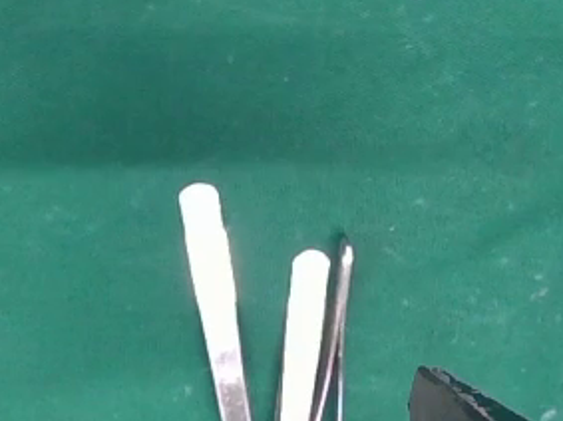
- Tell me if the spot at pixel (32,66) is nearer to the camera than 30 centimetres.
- Yes.
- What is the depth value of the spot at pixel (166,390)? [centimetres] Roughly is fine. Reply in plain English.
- The camera sees the spot at pixel (166,390) at a depth of 24 centimetres.
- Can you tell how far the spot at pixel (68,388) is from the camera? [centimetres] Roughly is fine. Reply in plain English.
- Seen from the camera, the spot at pixel (68,388) lies at a depth of 23 centimetres.
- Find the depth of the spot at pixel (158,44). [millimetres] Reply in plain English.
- From the viewpoint of this photo, the spot at pixel (158,44) is 187 millimetres away.
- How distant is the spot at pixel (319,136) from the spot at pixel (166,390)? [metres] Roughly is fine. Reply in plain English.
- The distance from the spot at pixel (166,390) to the spot at pixel (319,136) is 0.09 metres.
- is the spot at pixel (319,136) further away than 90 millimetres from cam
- Yes.
